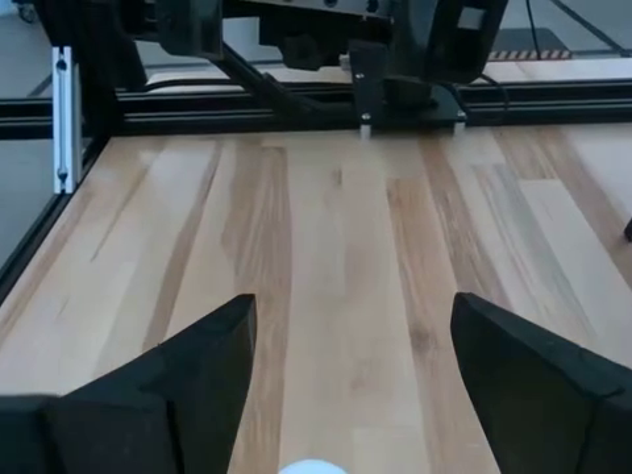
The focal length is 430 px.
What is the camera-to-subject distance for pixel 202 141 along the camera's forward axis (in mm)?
501

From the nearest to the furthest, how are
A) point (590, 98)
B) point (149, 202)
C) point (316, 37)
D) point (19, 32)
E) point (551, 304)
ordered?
point (316, 37), point (551, 304), point (149, 202), point (590, 98), point (19, 32)

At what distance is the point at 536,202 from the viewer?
403 mm

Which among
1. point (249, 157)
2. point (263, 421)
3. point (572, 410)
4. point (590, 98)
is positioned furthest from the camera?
point (590, 98)

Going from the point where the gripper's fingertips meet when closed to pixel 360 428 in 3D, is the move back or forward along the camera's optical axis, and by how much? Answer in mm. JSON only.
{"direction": "forward", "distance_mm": 150}

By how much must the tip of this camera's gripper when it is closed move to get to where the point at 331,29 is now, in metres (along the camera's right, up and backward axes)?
(-0.002, 0.130, -0.117)

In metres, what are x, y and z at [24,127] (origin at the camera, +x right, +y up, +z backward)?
(-0.356, 0.134, -0.515)

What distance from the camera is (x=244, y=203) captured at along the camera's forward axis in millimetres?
417

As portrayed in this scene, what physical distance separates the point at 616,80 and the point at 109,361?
0.640 meters

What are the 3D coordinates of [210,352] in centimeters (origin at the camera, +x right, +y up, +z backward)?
(-1.8, -2.0, -7.3)

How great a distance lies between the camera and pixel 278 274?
35.0 centimetres

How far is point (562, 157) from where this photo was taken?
45.2 centimetres

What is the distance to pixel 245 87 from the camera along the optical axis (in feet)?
1.560

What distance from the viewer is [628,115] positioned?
1.622 feet

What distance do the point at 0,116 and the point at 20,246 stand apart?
269 millimetres

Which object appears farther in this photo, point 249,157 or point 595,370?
point 249,157

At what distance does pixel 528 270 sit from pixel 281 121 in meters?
0.311

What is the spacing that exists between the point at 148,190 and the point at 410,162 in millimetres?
276

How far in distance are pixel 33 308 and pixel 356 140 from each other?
13.94 inches

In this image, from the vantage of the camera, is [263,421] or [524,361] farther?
[263,421]

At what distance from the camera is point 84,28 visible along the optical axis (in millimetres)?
435

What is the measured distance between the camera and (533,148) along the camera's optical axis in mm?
466

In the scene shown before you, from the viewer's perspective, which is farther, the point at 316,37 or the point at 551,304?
the point at 551,304

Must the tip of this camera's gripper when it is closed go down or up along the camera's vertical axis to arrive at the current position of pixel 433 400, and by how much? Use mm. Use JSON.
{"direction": "down", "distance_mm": 85}

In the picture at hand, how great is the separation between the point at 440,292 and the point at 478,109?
0.268 m

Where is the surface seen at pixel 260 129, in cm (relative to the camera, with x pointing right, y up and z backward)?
(-6.6, 12.8, -50.7)

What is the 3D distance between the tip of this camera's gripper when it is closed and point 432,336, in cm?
21.4
